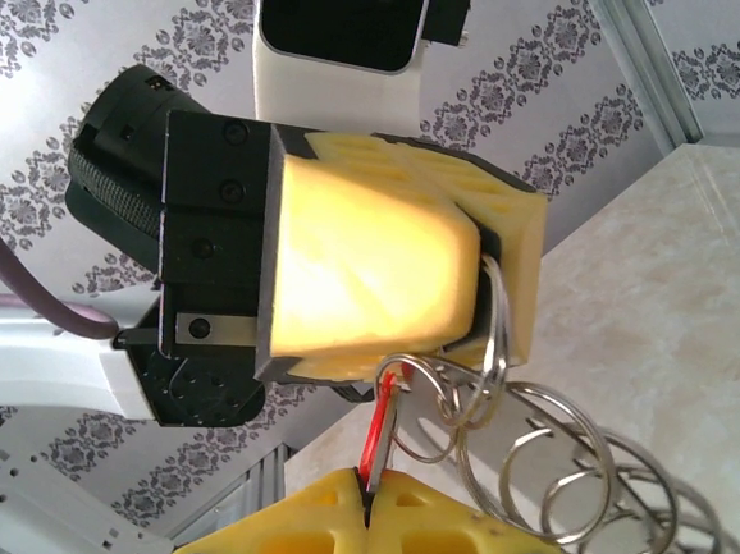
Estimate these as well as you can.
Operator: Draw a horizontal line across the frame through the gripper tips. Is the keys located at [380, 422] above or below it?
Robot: above
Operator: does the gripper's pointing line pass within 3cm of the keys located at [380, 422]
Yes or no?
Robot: yes
